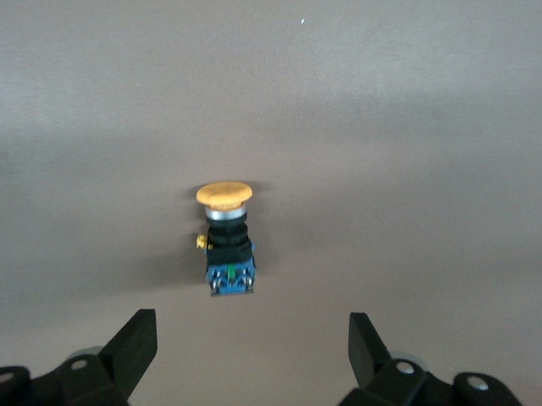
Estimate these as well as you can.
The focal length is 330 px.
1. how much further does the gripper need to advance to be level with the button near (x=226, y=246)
Approximately 2.8 inches.
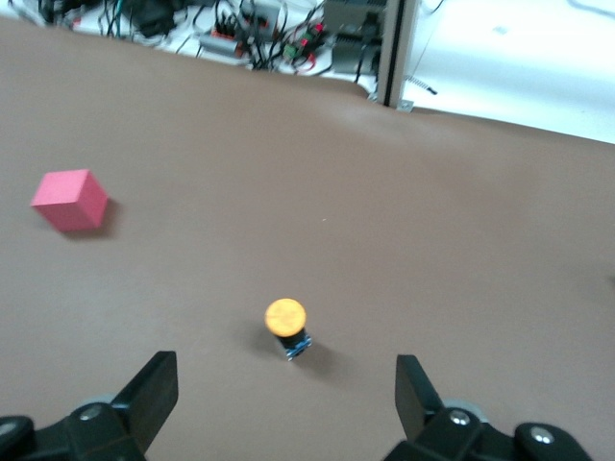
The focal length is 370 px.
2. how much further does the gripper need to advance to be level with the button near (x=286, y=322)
Approximately 6.9 inches.
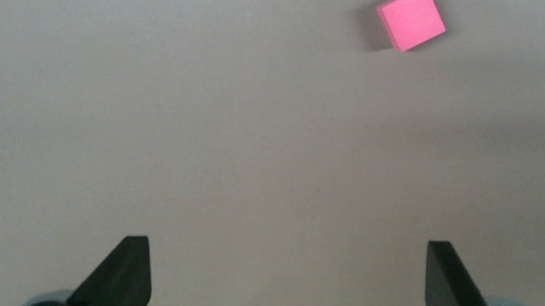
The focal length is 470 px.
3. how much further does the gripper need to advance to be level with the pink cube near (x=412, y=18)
Approximately 16.1 inches.
